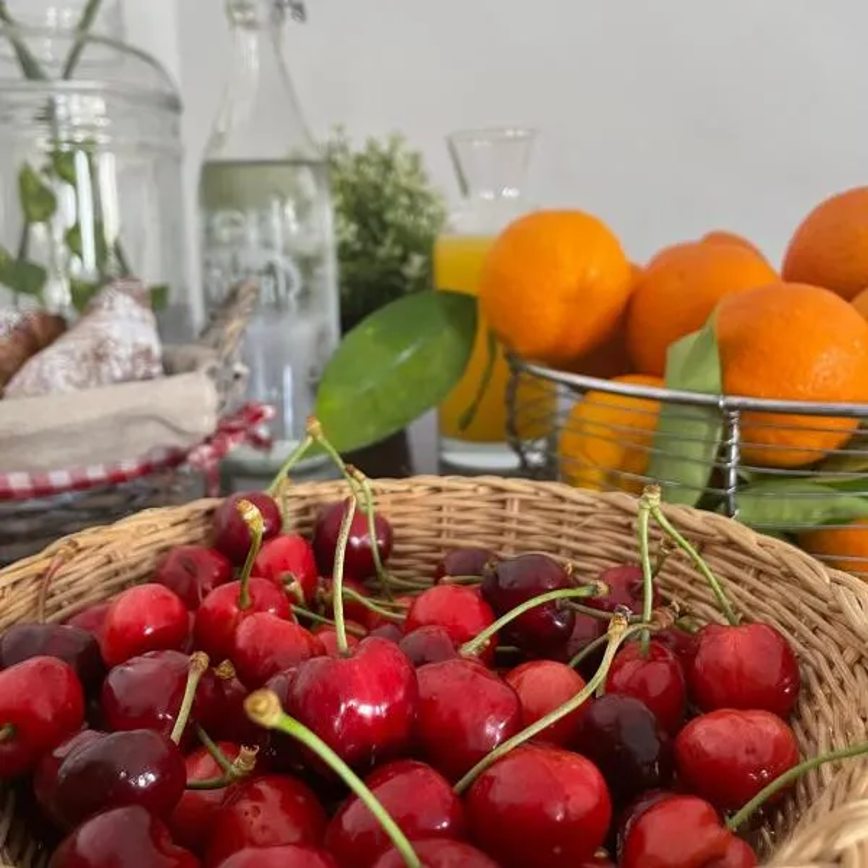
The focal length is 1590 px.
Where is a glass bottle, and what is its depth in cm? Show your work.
Pixel: (460, 272)
Endpoints: (475, 469), (486, 130)
Size in pixels = √((486 − 475)² + (469 − 130)²) = 339 px
Actual size ≈ 19.9 cm
Distance = focal length × actual size / size in pixels = 1590 × 19.9 / 339 = 93.3 cm
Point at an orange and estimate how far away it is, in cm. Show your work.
Pixel: (554, 285)
Endpoints: (514, 352), (595, 217)
Size in pixels = √((595 − 514)² + (352 − 217)²) = 157 px
Actual size ≈ 7.7 cm
Distance = focal length × actual size / size in pixels = 1590 × 7.7 / 157 = 78.0 cm
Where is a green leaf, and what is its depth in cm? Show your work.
Pixel: (689, 421)
Endpoints: (677, 502), (712, 316)
Size in pixels = √((712 − 677)² + (502 − 316)²) = 189 px
Actual size ≈ 8.3 cm
Distance = focal length × actual size / size in pixels = 1590 × 8.3 / 189 = 69.8 cm
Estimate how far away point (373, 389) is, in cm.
82.8
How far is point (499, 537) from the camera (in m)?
0.69
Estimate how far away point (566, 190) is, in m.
1.10
